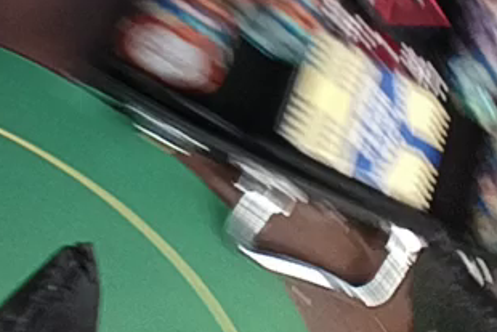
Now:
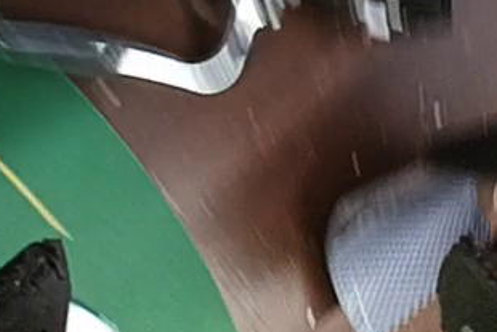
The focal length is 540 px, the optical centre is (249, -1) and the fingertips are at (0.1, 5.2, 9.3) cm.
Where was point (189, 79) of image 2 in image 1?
[357, 296]
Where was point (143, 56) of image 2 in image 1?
[332, 278]
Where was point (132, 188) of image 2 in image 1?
out of view
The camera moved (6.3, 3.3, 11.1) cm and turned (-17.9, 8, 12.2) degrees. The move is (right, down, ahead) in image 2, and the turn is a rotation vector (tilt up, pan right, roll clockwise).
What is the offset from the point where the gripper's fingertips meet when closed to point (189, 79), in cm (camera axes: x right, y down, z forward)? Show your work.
Same point in image 1: (357, 296)
Lens distortion: too large to triangulate
Estimated depth ≈ 18.8 cm
Right of the camera = (x - centre x) × depth / focal length = (189 - 249) × 18.8 / 540 = -2.1 cm
Down from the camera = (y - centre y) × depth / focal length = (79 - (-1)) × 18.8 / 540 = 2.8 cm
From the fingertips = (right, down, depth) - fingertips = (-2.1, 2.8, 18.8) - (0.1, 5.2, 9.3) = (-2.2, -2.4, 9.5) cm
Is that point where the fingertips would close? no
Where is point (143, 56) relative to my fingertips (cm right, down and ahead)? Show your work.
Same point in image 1: (332, 278)
Lens distortion: too large to triangulate
Estimated depth ≈ 17.9 cm
Right of the camera = (x - centre x) × depth / focal length = (143 - 249) × 17.9 / 540 = -3.5 cm
Down from the camera = (y - centre y) × depth / focal length = (56 - (-1)) × 17.9 / 540 = 1.9 cm
From the fingertips = (right, down, depth) - fingertips = (-3.5, 1.9, 17.9) - (0.1, 5.2, 9.3) = (-3.6, -3.3, 8.6) cm
Is that point where the fingertips would close? no
